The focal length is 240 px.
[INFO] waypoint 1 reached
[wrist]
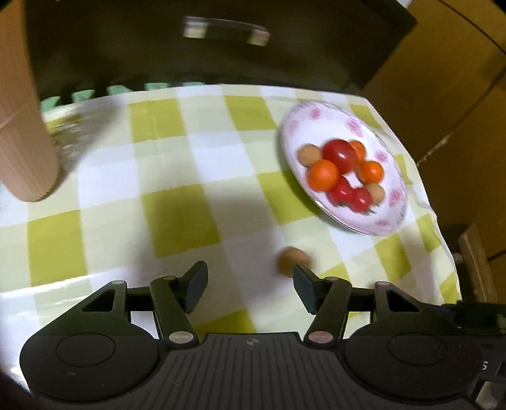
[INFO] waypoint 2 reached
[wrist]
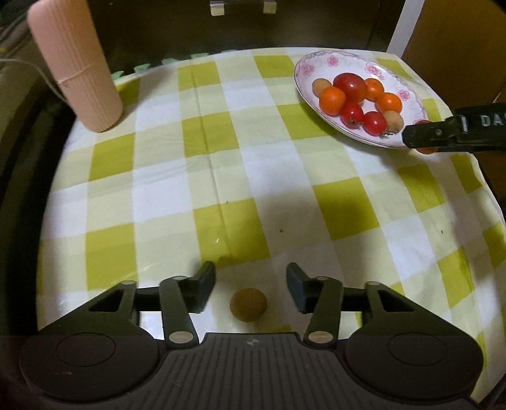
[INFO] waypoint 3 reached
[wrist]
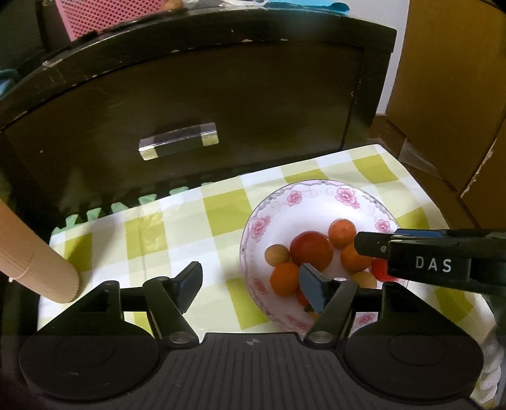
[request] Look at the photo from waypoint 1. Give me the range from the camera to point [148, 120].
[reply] Somewhere near 0.214 m.
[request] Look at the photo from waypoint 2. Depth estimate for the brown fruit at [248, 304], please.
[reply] About 0.173 m from the camera.
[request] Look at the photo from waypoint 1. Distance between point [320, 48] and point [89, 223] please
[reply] 0.342 m or so.
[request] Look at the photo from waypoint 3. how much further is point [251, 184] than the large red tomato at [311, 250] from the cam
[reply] The gap is 0.096 m.
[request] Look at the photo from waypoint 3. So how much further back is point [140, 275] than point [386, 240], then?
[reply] About 0.097 m.
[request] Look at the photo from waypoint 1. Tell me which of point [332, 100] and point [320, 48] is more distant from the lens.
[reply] Point [332, 100] is deeper.
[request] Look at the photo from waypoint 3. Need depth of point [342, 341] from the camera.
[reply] It's roughly 0.058 m from the lens.
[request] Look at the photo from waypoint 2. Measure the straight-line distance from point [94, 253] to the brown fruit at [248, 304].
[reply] Around 0.145 m, point to point.
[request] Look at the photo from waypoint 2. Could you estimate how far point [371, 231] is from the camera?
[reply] It's roughly 0.204 m from the lens.
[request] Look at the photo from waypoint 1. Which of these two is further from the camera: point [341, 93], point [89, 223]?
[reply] I'd go with point [341, 93].
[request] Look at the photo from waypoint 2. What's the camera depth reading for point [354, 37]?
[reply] It's about 0.298 m away.
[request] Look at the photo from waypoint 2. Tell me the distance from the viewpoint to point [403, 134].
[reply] It's roughly 0.152 m from the lens.
